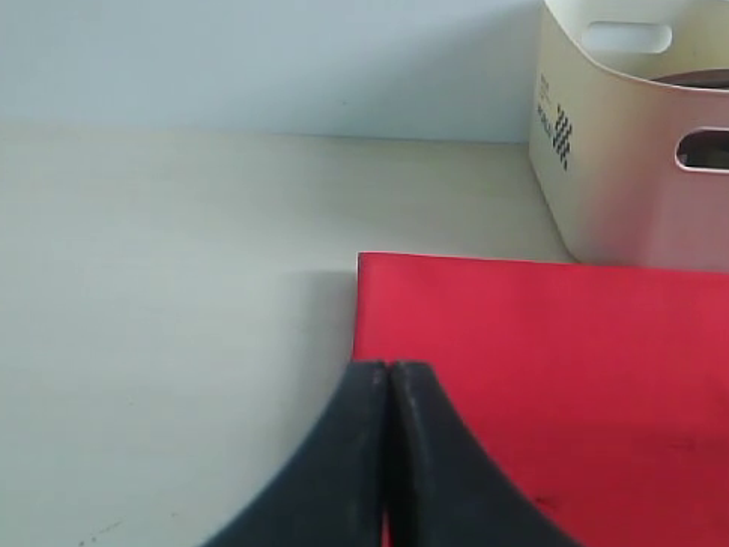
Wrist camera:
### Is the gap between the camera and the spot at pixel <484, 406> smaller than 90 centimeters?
yes

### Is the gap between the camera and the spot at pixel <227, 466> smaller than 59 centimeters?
yes

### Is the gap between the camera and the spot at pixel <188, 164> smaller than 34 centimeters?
no

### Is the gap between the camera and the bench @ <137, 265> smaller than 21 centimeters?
no

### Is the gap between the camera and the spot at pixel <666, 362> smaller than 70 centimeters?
yes

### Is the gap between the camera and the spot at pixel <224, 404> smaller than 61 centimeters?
yes

